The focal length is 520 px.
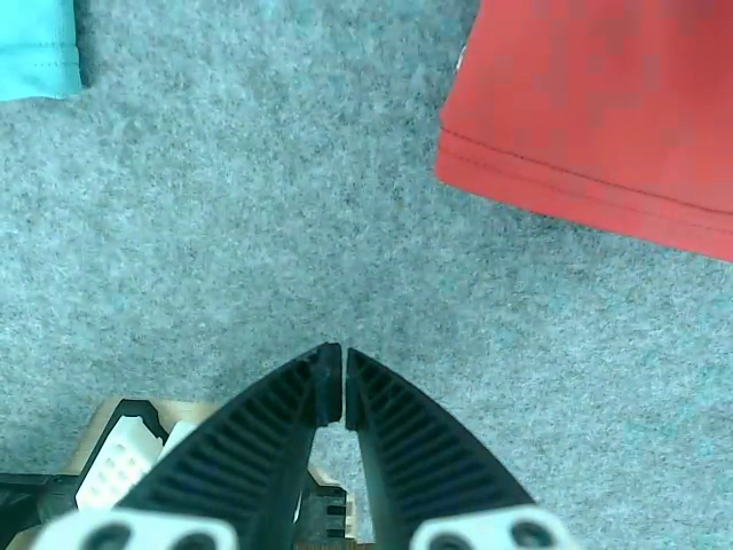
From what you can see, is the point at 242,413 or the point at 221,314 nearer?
the point at 242,413

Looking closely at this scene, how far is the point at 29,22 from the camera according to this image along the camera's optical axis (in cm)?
18.4

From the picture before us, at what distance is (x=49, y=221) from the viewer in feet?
0.711

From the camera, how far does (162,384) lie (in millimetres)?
248

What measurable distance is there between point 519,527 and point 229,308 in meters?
0.178

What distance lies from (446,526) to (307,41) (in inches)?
6.62

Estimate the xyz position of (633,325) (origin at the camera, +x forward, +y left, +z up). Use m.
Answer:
(0.234, -0.121, -0.024)

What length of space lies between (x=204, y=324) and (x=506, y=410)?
0.149 meters

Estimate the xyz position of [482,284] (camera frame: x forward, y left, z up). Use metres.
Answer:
(0.226, -0.052, -0.006)

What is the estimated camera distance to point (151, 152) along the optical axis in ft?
0.672

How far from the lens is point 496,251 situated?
0.220 meters

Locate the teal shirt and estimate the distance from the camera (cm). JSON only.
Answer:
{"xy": [39, 52], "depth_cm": 18.8}

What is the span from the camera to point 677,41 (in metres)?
0.181

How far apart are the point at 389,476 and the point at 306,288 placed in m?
0.143

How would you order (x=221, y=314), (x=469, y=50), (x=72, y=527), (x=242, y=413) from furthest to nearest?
1. (x=221, y=314)
2. (x=469, y=50)
3. (x=242, y=413)
4. (x=72, y=527)

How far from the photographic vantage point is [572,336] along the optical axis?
0.236 m

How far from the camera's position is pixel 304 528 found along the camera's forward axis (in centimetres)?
26.5

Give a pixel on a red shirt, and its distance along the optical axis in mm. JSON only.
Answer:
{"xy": [597, 104], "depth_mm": 188}

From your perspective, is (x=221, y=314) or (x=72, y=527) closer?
(x=72, y=527)
